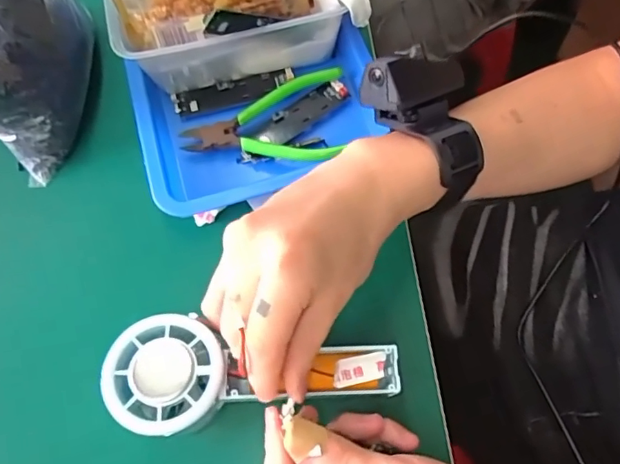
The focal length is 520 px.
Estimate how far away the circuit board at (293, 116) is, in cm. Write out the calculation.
Opposite edges: (267, 142), (343, 79)
Physical size parallel to the image plane ≈ 7.3 cm
Size in the image = sqrt((343 - 267)^2 + (142 - 79)^2) = 99 px
Distance = focal length * physical size / size in the image = 520 * 7.3 / 99 = 38.3 cm
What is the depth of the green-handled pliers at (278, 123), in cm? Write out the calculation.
Opposite edges: (180, 144), (339, 151)
Physical size parallel to the image plane ≈ 11.4 cm
Size in the image = sqrt((339 - 180)^2 + (151 - 144)^2) = 159 px
Distance = focal length * physical size / size in the image = 520 * 11.4 / 159 = 37.3 cm
